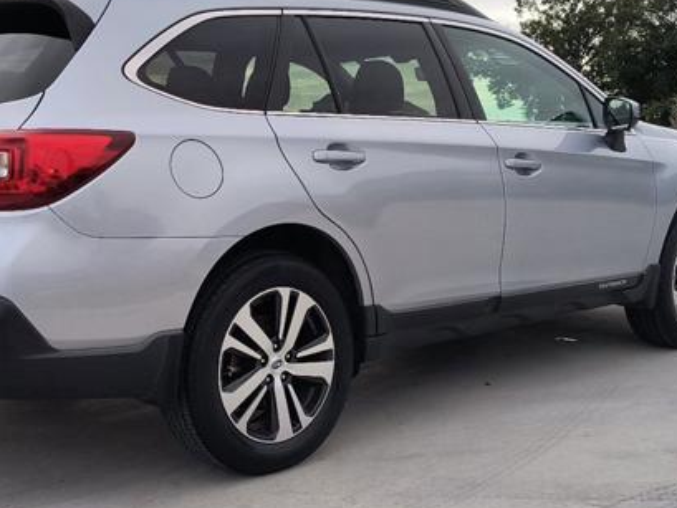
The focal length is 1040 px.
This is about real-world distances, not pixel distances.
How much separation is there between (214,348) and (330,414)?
2.21 feet

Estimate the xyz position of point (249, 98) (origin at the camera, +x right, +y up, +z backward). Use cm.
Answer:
(-33, 57, -378)

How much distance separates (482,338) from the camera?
626cm

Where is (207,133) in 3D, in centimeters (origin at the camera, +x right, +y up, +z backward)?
(-45, 42, -354)

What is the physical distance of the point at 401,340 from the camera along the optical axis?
4265 millimetres

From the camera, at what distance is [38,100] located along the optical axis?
130 inches

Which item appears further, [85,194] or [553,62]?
[553,62]

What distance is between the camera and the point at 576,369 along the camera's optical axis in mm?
5479

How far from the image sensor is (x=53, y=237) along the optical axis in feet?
10.4

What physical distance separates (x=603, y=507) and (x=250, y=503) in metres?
1.18

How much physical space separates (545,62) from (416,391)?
1.75 metres

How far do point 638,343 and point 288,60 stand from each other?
309 cm

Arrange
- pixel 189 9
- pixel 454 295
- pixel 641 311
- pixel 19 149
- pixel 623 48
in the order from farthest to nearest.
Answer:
1. pixel 623 48
2. pixel 641 311
3. pixel 454 295
4. pixel 189 9
5. pixel 19 149

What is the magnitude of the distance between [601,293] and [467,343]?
106cm

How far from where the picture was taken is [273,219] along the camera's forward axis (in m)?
3.66

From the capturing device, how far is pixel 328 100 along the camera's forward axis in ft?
13.3

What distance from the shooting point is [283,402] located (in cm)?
381

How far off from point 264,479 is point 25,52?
175 cm

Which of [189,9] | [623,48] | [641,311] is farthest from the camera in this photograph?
[623,48]

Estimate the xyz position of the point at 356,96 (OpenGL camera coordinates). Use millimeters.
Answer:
(72, 630, -4164)

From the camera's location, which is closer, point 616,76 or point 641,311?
point 641,311

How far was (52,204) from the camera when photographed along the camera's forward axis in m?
3.18

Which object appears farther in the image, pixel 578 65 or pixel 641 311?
pixel 578 65
